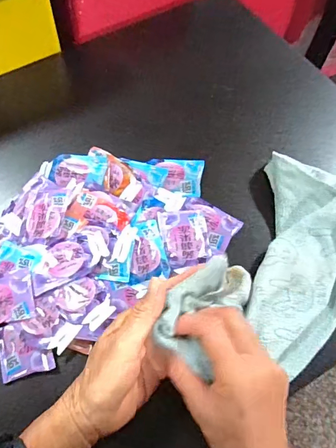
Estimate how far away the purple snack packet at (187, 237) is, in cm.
38.5
